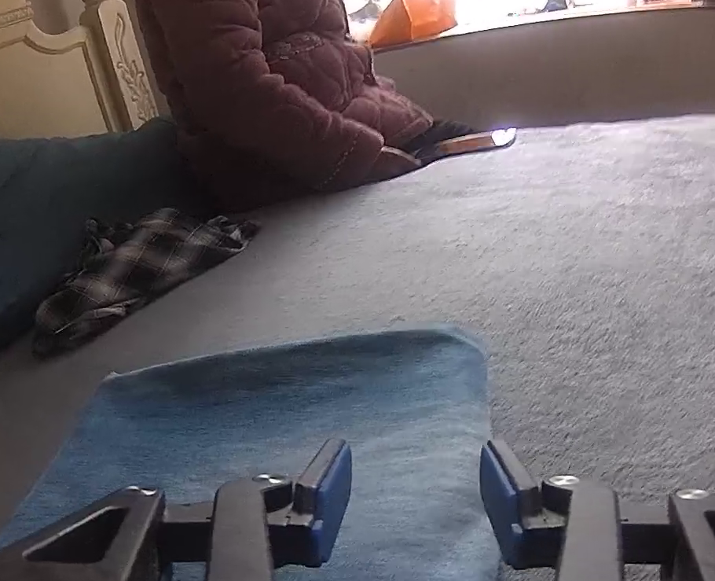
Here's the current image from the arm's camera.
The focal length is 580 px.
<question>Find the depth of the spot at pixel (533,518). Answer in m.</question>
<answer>0.094 metres</answer>
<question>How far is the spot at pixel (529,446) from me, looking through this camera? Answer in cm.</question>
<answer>27.9 centimetres</answer>
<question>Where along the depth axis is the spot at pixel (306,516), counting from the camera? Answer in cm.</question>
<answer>9.7 centimetres</answer>
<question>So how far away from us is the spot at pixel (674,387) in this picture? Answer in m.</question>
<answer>0.281 metres</answer>
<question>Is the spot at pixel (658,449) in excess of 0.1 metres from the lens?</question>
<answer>yes</answer>
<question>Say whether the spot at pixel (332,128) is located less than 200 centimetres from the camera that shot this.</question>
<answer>yes</answer>
